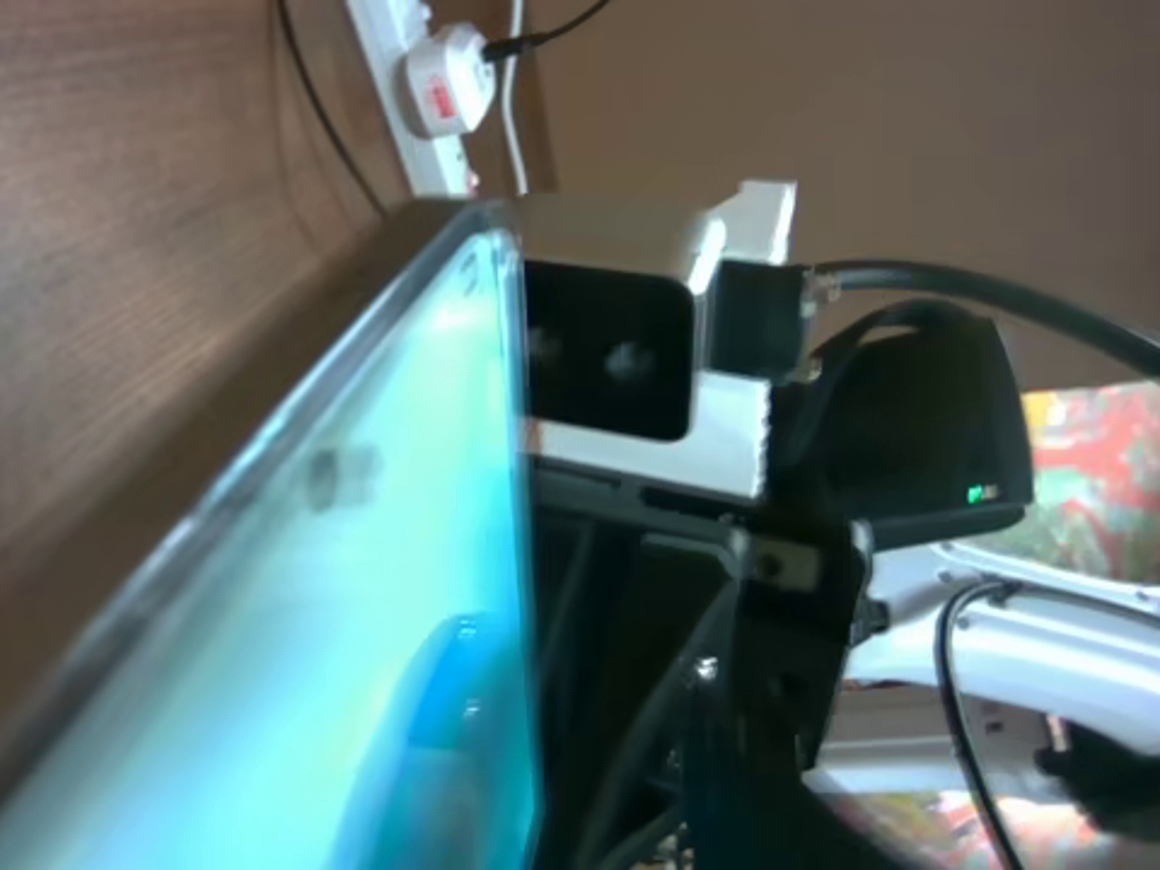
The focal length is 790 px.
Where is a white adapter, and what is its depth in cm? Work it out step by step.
Location: (453, 83)
Edges: (410, 90), (492, 72)
Size in pixels = √((492 − 410)² + (90 − 72)²) = 84 px
Real size ≈ 4.9 cm
Depth = focal length × real size ÷ size in pixels = 790 × 4.9 ÷ 84 = 46.1 cm
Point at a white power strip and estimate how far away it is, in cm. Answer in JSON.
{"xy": [441, 160], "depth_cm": 47.0}
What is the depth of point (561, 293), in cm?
14.0
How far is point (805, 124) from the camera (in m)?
0.797
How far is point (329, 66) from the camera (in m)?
0.392
